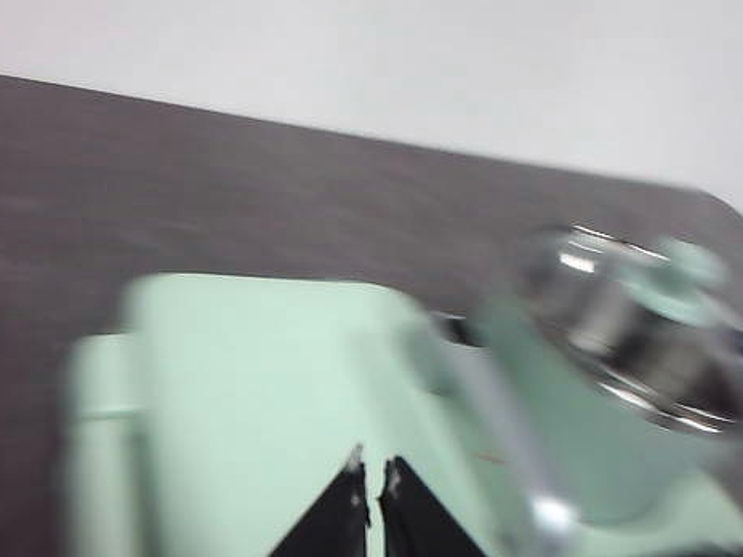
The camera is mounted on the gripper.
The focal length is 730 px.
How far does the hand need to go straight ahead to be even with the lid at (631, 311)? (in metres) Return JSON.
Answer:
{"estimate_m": 0.250}
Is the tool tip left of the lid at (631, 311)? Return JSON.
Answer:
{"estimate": true}
